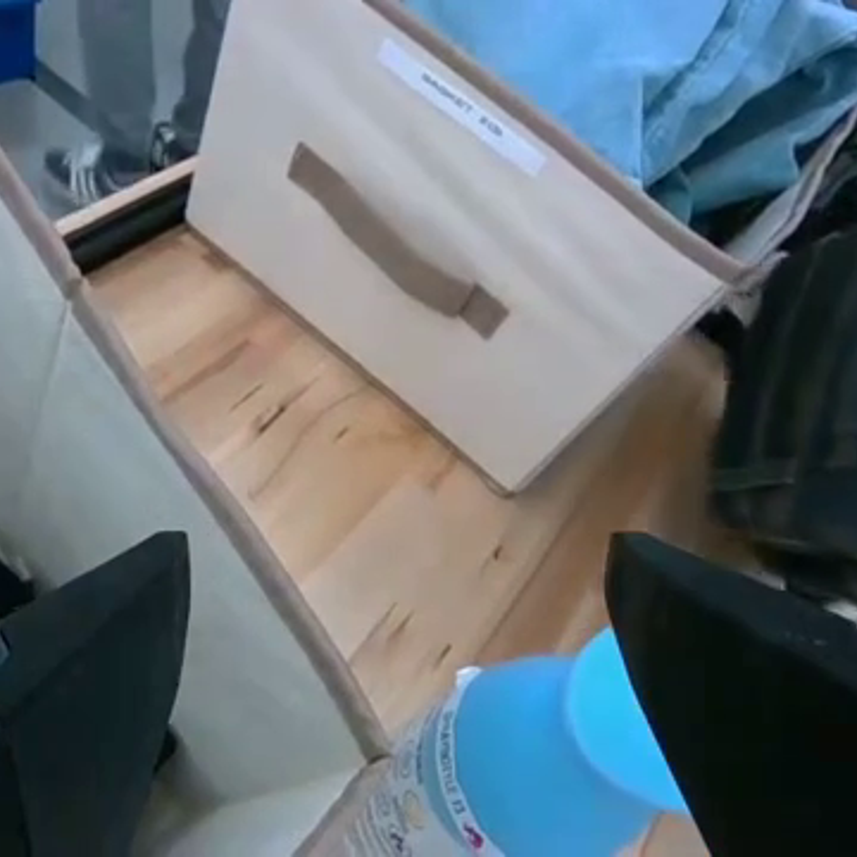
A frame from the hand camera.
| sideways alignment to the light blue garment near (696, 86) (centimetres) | 18.1 to the right |
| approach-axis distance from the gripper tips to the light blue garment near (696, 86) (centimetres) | 34.7 |
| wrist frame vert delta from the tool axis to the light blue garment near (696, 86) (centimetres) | 9.1 up |
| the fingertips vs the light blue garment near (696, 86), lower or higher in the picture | lower |
